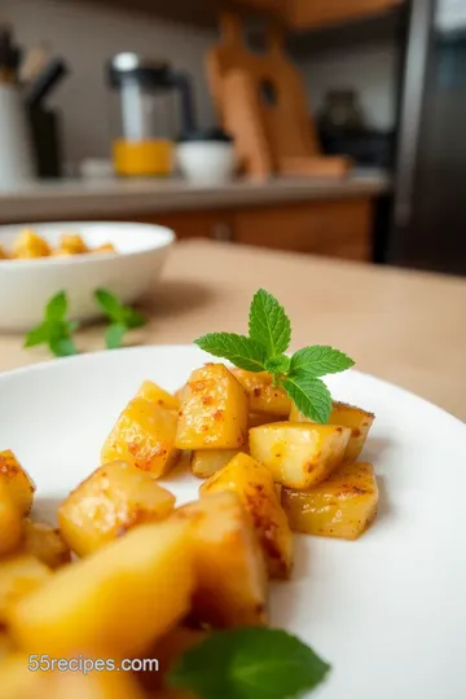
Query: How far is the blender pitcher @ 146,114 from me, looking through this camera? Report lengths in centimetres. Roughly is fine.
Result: Approximately 180 centimetres.
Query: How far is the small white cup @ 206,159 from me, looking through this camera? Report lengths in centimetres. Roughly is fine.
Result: Approximately 174 centimetres.
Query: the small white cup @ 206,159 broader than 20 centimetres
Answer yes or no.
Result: No.
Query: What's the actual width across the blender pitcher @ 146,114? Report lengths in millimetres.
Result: Around 147 millimetres across.
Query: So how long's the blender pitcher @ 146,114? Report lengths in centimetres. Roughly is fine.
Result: Around 21 centimetres, longest side.
